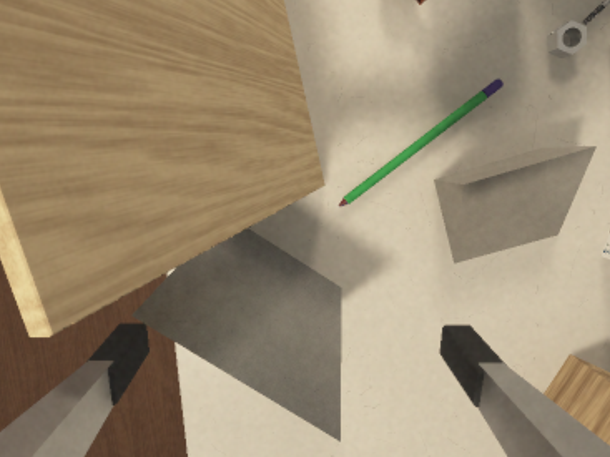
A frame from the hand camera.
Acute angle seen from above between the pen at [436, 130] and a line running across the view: 38°
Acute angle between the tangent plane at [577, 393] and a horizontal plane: 90°
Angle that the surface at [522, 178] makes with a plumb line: 54°
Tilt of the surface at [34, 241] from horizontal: 69°
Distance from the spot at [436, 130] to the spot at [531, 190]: 0.07 m
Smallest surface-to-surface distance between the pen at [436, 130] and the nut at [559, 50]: 0.04 m
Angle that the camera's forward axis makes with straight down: 11°
